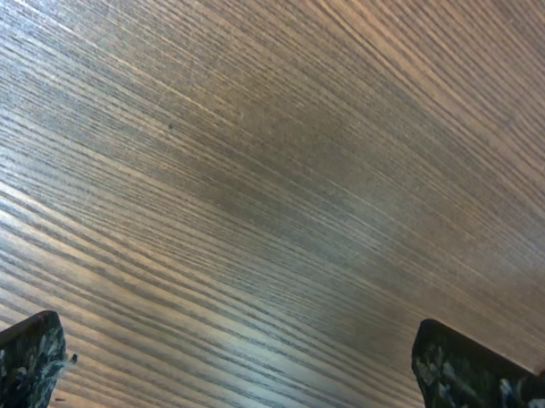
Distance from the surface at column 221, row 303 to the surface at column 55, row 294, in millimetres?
75 millimetres

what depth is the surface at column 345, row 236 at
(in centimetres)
18 centimetres

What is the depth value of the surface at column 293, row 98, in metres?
0.15 metres

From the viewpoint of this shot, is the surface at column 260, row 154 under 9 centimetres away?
No

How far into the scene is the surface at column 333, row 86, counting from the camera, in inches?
6 inches

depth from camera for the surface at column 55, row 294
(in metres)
0.15 metres

